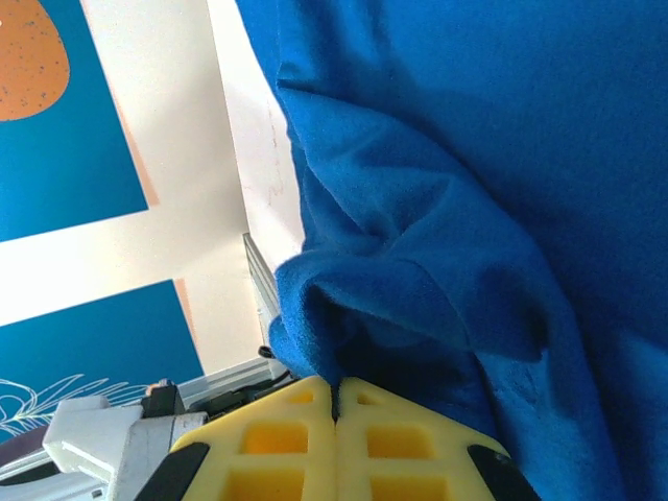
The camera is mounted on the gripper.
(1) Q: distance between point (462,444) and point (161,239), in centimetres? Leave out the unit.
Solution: 60.4
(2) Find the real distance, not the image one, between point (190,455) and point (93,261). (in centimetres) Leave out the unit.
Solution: 60.4
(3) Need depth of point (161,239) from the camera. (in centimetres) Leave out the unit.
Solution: 60.1
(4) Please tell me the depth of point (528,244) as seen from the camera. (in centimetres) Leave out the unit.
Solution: 9.5
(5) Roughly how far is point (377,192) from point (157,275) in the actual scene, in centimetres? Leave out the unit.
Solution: 57.6
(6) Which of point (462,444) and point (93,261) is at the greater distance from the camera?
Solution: point (93,261)
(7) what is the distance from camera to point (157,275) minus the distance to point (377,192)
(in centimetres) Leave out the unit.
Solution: 49.9
